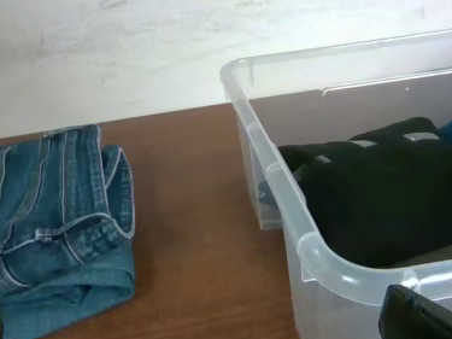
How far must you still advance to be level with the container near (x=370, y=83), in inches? 11.5 inches from the fingertips.
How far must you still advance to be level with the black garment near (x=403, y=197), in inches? 7.2 inches from the fingertips.
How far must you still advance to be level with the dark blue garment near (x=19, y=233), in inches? 7.1 inches from the fingertips.
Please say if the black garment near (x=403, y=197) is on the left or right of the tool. Right, that's it.
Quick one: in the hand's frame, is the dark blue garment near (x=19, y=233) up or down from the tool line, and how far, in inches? Go 4.2 inches down.
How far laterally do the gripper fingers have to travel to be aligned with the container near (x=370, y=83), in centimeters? Best guess: 16.5 centimeters to the right.
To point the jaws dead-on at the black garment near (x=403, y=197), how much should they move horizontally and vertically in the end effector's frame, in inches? Shift 6.2 inches to the right and 2.9 inches down.
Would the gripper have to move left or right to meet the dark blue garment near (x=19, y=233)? The dark blue garment near (x=19, y=233)? left.
